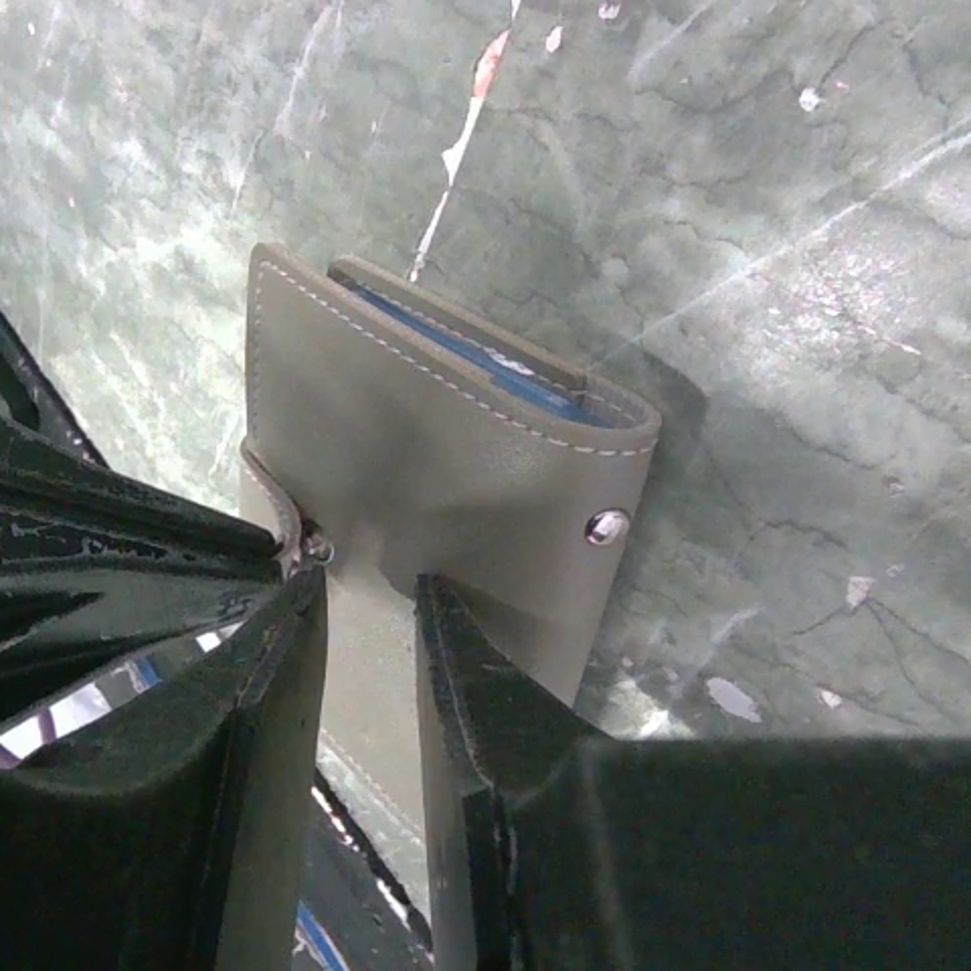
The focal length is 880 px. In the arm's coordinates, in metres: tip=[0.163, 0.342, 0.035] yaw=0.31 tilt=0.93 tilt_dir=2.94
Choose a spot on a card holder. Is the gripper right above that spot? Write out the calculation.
Card holder: at (448, 456)
Going straight down, the gripper lands at: (472, 543)
Error right in the picture ~ 0.012 m, ignoring height (the point only appears left of the landing spot because of the viewpoint)
Error up in the picture ~ 0.027 m
Picture right, in the arm's axes = (cos(yaw), sin(yaw)) = (cos(0.31), sin(0.31)) = (0.952, 0.305)
Picture up, in the arm's axes = (-sin(yaw), cos(yaw)) = (-0.305, 0.952)
Move = error right * picture right + error up * picture up = 0.012 * (0.952, 0.305) + 0.027 * (-0.305, 0.952) = (0.003, 0.029) m
Goal = tip + move = (0.163, 0.342) + (0.003, 0.029) = (0.166, 0.371) m
Length of the move = sqrt(0.003**2 + 0.029**2) = 0.029 m
Lined up (within 0.02 m)? 0.029 >= 0.02, so no
